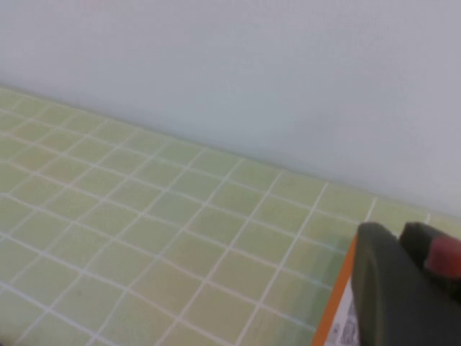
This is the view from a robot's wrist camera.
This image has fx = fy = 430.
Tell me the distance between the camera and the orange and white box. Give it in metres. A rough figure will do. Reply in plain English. 0.30 meters from the camera.
